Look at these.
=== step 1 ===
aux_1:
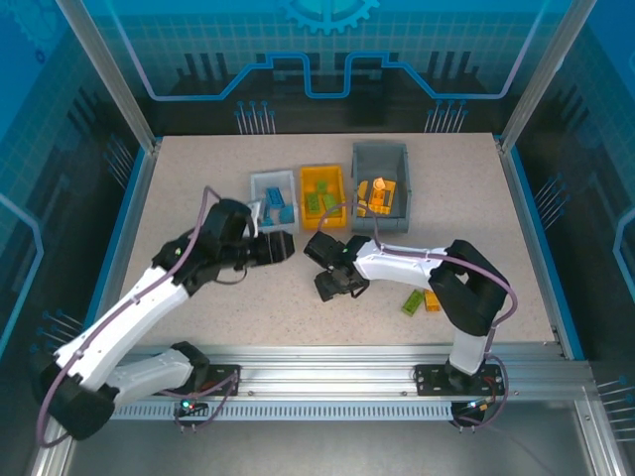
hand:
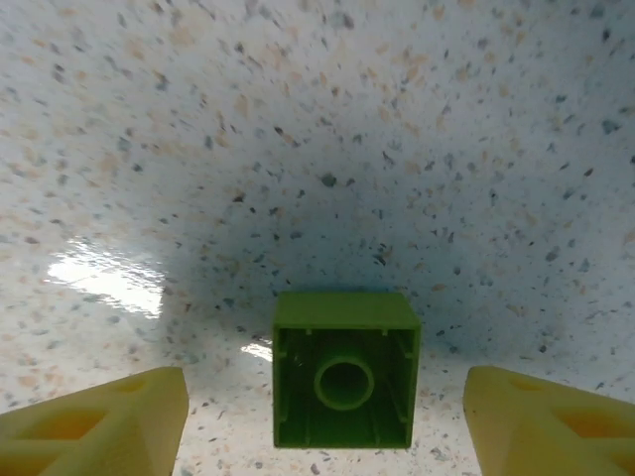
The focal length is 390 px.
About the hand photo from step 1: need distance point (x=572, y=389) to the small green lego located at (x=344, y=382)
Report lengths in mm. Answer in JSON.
{"answer_mm": 47}
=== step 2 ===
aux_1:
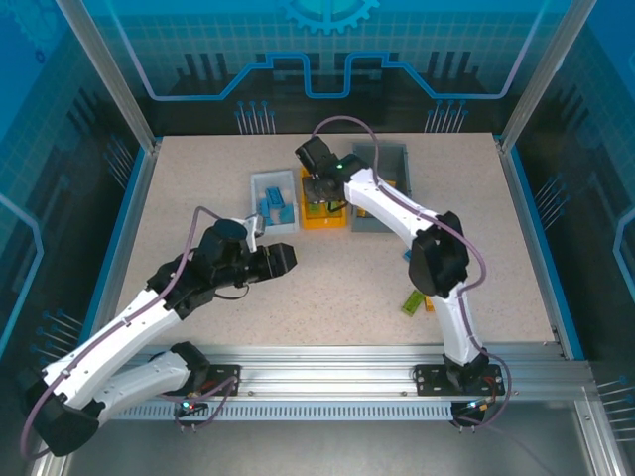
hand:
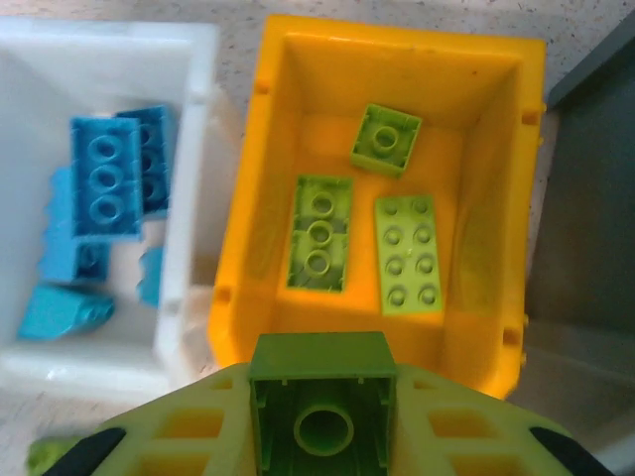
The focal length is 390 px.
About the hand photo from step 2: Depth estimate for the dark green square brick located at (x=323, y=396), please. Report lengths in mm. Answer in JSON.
{"answer_mm": 78}
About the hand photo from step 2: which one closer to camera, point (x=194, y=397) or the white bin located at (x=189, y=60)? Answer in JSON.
{"answer": "point (x=194, y=397)"}
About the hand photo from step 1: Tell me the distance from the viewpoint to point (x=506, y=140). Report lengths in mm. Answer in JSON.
{"answer_mm": 96}
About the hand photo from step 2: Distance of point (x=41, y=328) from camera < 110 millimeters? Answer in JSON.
{"answer": false}
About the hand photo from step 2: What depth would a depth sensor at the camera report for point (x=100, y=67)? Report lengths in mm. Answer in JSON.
{"answer_mm": 194}
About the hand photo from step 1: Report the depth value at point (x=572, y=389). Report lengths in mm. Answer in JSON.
{"answer_mm": 76}
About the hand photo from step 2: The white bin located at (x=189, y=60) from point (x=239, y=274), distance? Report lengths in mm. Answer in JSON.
{"answer_mm": 103}
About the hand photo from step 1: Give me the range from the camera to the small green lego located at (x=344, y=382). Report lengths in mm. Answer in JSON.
{"answer_mm": 91}
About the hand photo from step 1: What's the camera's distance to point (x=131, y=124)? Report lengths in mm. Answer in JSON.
{"answer_mm": 93}
